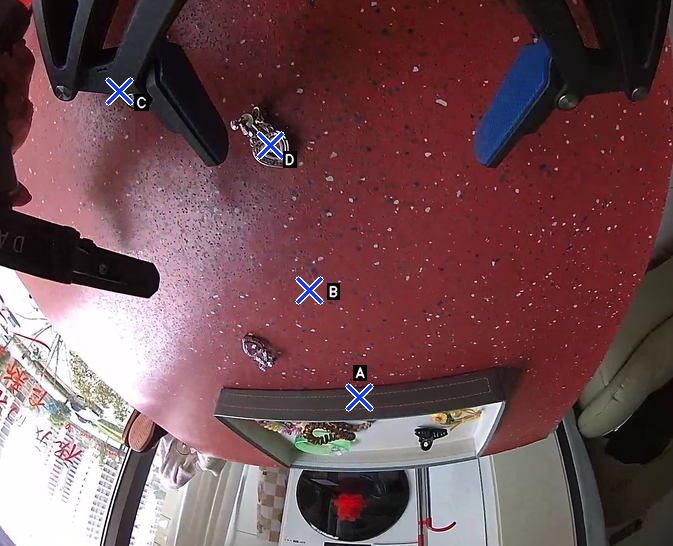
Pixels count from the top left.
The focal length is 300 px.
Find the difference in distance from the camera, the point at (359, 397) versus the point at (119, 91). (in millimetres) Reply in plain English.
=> The depth of the point at (359, 397) minus the depth of the point at (119, 91) comes out to 202mm.
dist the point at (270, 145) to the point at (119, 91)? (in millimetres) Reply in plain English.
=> The estimated distance from the point at (119, 91) to the point at (270, 145) is 85mm.
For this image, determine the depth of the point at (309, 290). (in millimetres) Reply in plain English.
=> The point at (309, 290) appears at a camera distance of 196mm.
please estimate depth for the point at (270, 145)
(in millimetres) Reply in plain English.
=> The depth at the point at (270, 145) is 135mm.
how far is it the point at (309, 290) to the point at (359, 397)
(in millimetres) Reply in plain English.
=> The point at (309, 290) and the point at (359, 397) sit about 127mm from each other.
